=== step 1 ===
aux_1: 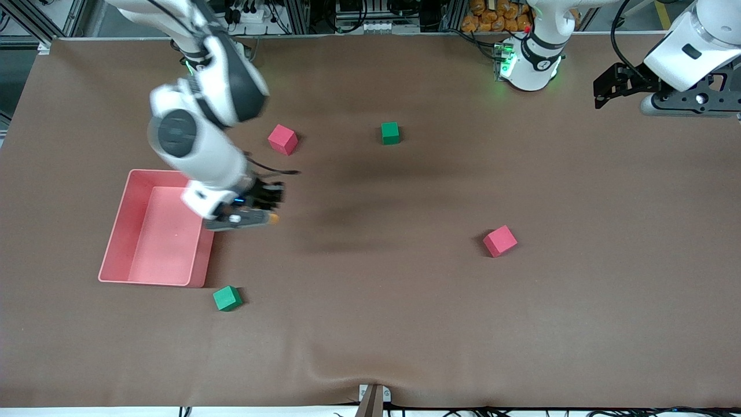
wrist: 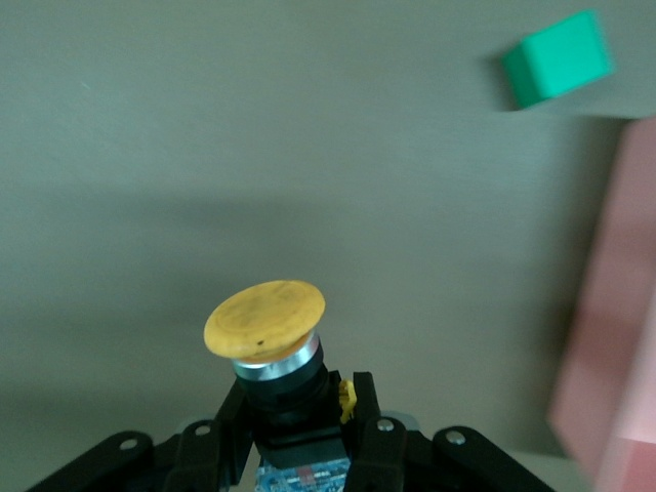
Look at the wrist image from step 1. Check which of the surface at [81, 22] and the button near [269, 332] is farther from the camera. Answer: My answer is the surface at [81, 22].
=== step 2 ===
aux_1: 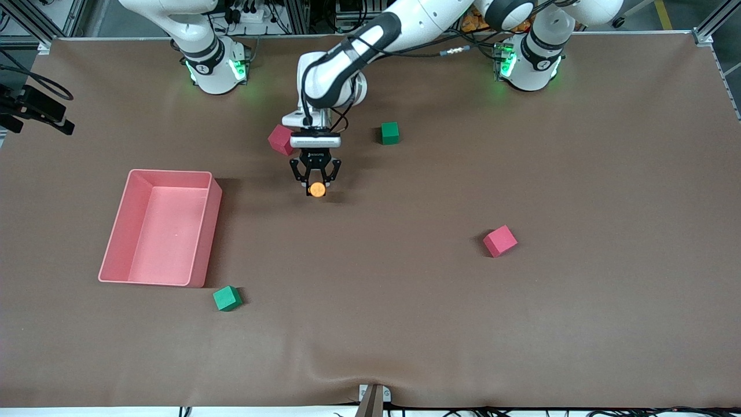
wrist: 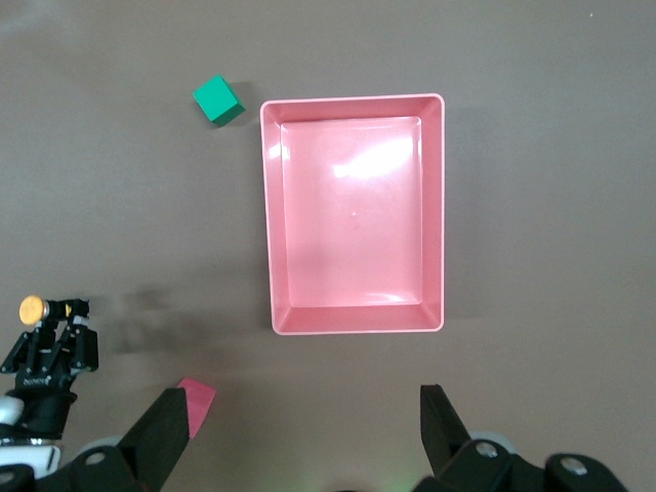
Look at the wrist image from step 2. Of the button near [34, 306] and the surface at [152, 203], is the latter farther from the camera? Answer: Yes.
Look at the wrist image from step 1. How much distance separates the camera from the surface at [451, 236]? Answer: 37.2 cm from the camera.
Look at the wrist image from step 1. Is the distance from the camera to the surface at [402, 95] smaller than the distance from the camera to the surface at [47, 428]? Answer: Yes.
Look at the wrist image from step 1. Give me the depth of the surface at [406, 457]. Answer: Maybe 10.4 cm.
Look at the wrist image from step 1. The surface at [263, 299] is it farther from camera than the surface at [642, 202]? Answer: No.
